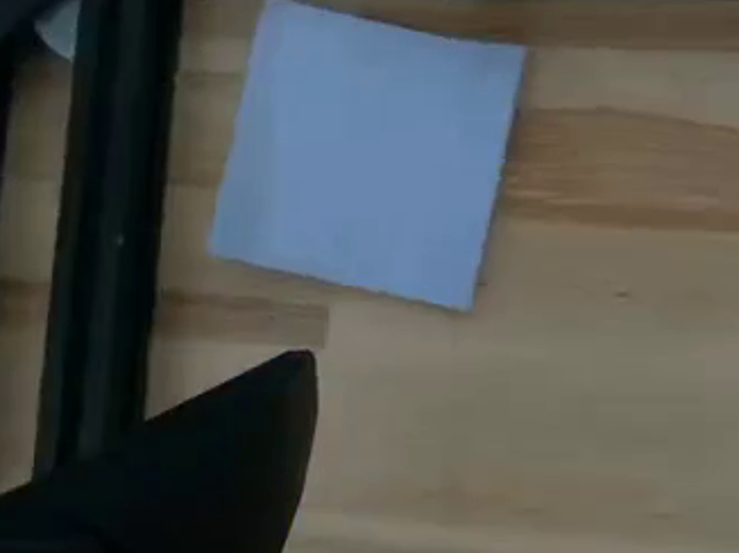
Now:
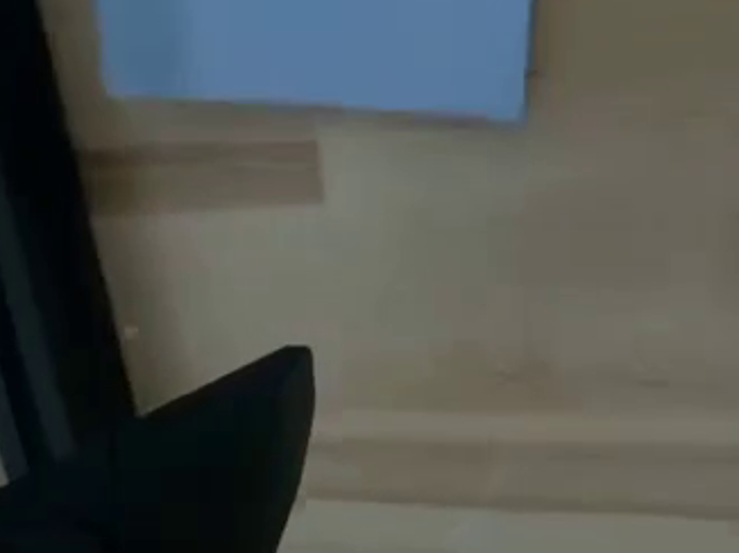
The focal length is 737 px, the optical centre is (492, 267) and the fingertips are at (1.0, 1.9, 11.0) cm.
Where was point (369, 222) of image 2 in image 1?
[354, 366]
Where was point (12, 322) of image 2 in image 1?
[79, 401]
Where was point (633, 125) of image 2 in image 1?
[543, 324]
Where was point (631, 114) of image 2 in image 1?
[542, 317]
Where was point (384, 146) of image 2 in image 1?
[376, 316]
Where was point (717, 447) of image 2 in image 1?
out of view
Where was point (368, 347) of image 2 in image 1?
[334, 459]
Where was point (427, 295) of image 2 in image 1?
[386, 424]
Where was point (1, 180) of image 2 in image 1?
[113, 299]
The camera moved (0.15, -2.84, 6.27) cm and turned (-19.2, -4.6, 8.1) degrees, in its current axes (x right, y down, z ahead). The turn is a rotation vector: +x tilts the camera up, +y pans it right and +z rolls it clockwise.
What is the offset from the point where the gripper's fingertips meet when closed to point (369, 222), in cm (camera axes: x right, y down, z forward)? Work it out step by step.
Match in image 1: (354, 366)
Lens distortion: small
Corrected for the turn = (354, 366) rotated by (19.2, 4.6, -8.1) degrees = (412, 132)
Parallax in y = 132 - 222 = -90 px
Pixels from centre = 132 - 267 = -135 px
Depth = (focal length * move down - pixels from centre * move ahead) / parallax = (737 * (-2.84) - (-135) * 6.27) / (-90) = (-2093.08 - (-846.45)) / (-90) = -1246.63 / (-90) = 13.9 cm
Right of the camera = (x - centre x) * depth / focal length = (369 - 492) * 13.9 / 737 = -2.3 cm
Down from the camera = (y - centre y) * depth / focal length = (222 - 267) * 13.9 / 737 = -0.8 cm
From the fingertips = (right, down, depth) - fingertips = (-2.3, -0.8, 13.9) - (1.0, 1.9, 11.0) = (-3.3, -2.7, 2.9) cm
Between the fingers? no
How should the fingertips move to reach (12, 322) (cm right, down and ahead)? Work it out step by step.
Match in image 1: (79, 401)
Lens distortion: small
Corrected for the turn = (79, 401) rotated by (19.2, 4.6, -8.1) degrees = (164, 202)
Parallax in x = 164 - 12 = 152 px
Pixels from centre = 164 - 492 = -328 px
Depth = (focal length * move right - pixels from centre * move ahead) / parallax = (737 * 0.15 - (-328) * 6.27) / 152 = (110.55 - (-2056.56)) / 152 = 2167.11 / 152 = 14.3 cm
Right of the camera = (x - centre x) * depth / focal length = (12 - 492) * 14.3 / 737 = -9.3 cm
Down from the camera = (y - centre y) * depth / focal length = (322 - 267) * 14.3 / 737 = 1.1 cm
From the fingertips = (right, down, depth) - fingertips = (-9.3, 1.1, 14.3) - (1.0, 1.9, 11.0) = (-10.3, -0.8, 3.3) cm
Between the fingers? no
